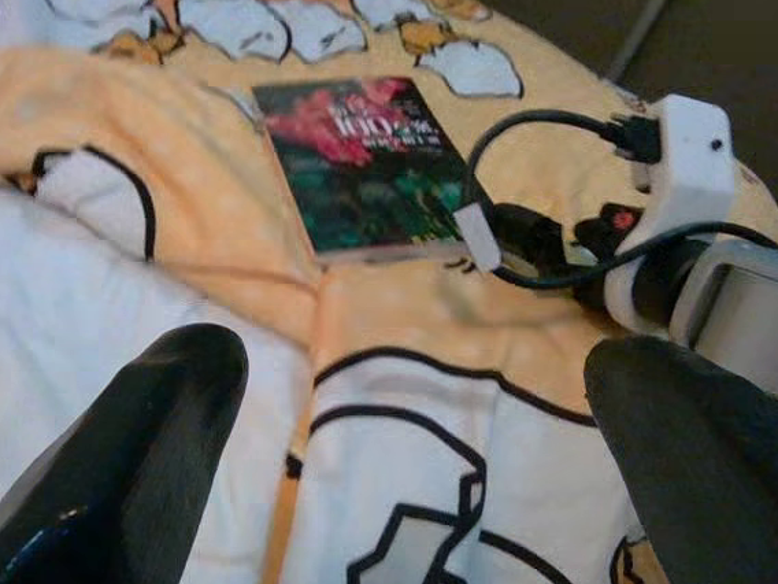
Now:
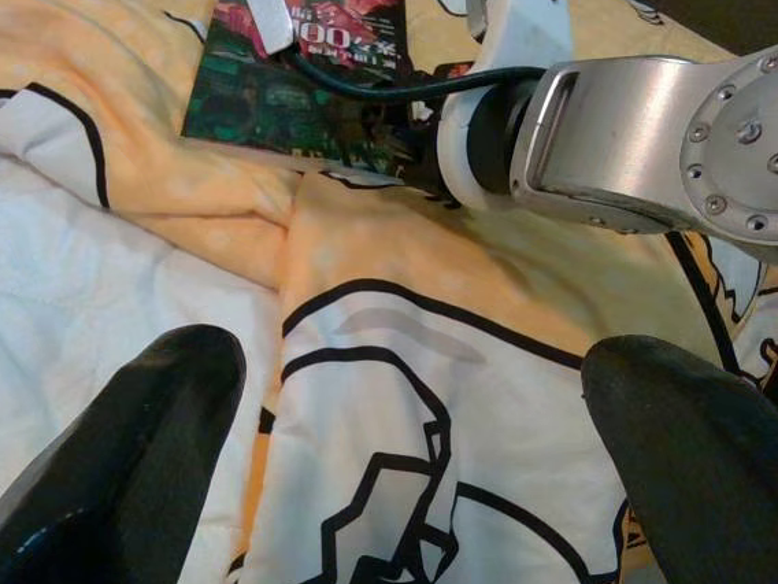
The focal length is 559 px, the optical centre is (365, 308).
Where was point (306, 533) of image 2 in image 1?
[331, 575]
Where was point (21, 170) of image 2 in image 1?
[68, 222]
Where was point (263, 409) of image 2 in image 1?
[291, 456]
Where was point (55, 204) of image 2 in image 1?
[100, 255]
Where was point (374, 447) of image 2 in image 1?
[398, 497]
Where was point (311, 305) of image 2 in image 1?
[343, 363]
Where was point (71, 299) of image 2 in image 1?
[113, 344]
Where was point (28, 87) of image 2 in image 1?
[83, 147]
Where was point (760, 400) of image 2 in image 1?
on the gripper
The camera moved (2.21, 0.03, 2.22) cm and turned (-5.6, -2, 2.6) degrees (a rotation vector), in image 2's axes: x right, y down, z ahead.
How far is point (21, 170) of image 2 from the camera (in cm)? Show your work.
Match in image 1: (68, 222)
Lens distortion: small
Without the rotation = (68, 222) rotated by (5.6, 2, -2.6) degrees = (83, 180)
Parallax in x = 83 - 21 = 62 px
Pixels from centre = 83 - 365 = -282 px
Depth = (focal length × move right - pixels from centre × move ahead) / parallax = (559 × 2.21 - (-282) × 2.22) / 62 = (1235.39 - (-626.04)) / 62 = 1861.43 / 62 = 30.0 cm
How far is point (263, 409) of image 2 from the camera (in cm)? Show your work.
Match in image 1: (291, 456)
Lens distortion: small
Without the rotation = (291, 456) rotated by (5.6, 2, -2.6) degrees = (318, 401)
Parallax in x = 318 - 263 = 55 px
Pixels from centre = 318 - 365 = -47 px
Depth = (focal length × move right - pixels from centre × move ahead) / parallax = (559 × 2.21 - (-47) × 2.22) / 55 = (1235.39 - (-104.34)) / 55 = 1339.73 / 55 = 24.4 cm
